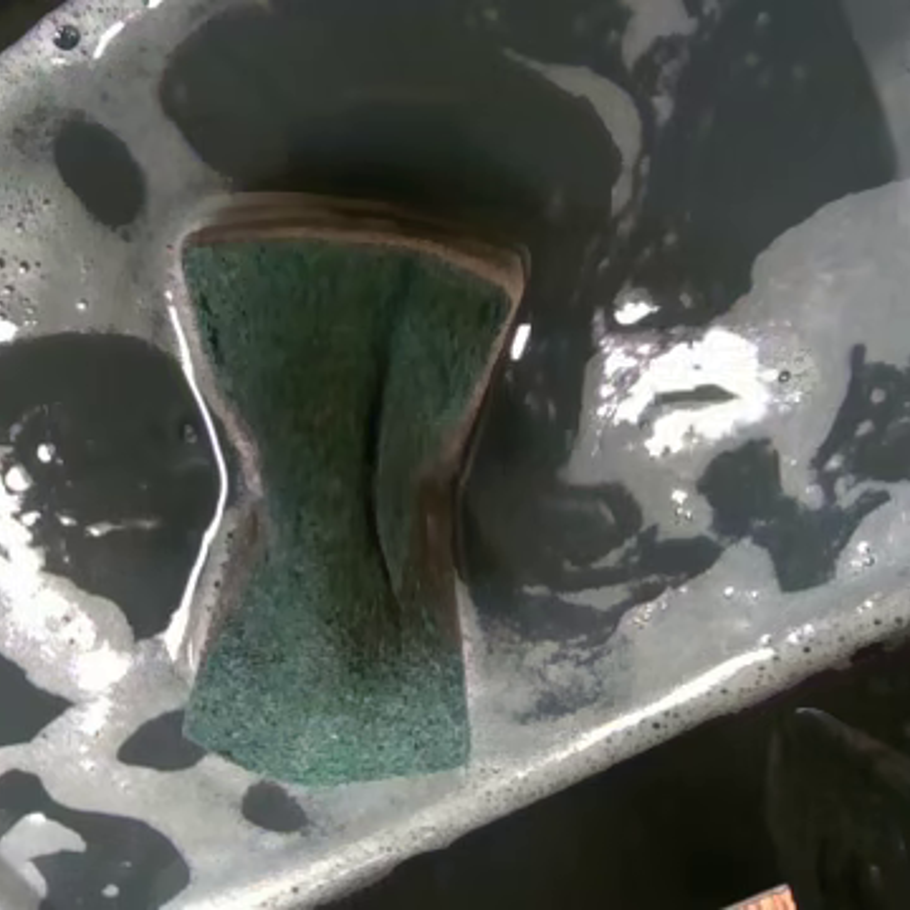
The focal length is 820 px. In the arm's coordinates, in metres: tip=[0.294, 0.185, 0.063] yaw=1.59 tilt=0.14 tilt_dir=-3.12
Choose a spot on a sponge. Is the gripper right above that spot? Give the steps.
Sponge: at (329, 481)
Going straight down, the gripper lands at: (366, 600)
Offset right in the image: about -0.006 m
Offset up in the image: about 0.019 m
Image right, in the arm's axes = (cos(yaw), sin(yaw)) = (cos(1.59), sin(1.59)) = (-0.019, 1.000)
Image up, in the arm's axes = (-sin(yaw), cos(yaw)) = (-1.000, -0.019)
Move = offset right * image right + offset up * image up = -0.006 * (-0.019, 1.000) + 0.019 * (-1.000, -0.019) = (-0.019, -0.006) m
New position = tip + move = (0.294, 0.185) + (-0.019, -0.006) = (0.275, 0.179) m
Distance to move = sqrt((-0.019)^2 + (-0.006)^2) = 0.01992 m
Lined up (within 0.02 m)? 0.01992 < 0.02, so yes
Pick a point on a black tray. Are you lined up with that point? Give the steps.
Black tray: at (875, 380)
Going straight down, the gripper lands at: (366, 600)
Offset right in the image: about 0.091 m
Offset up in the image: about 0.030 m
Image right, in the arm's axes = (cos(yaw), sin(yaw)) = (cos(1.59), sin(1.59)) = (-0.019, 1.000)
Image up, in the arm's axes = (-sin(yaw), cos(yaw)) = (-1.000, -0.019)
Move = offset right * image right + offset up * image up = 0.091 * (-0.019, 1.000) + 0.030 * (-1.000, -0.019) = (-0.032, 0.090) m
New position = tip + move = (0.294, 0.185) + (-0.032, 0.090) = (0.262, 0.275) m
Distance to move = sqrt((-0.032)^2 + 0.090^2) = 0.096 m
Lined up (within 0.02 m)? 0.096 >= 0.02, so no
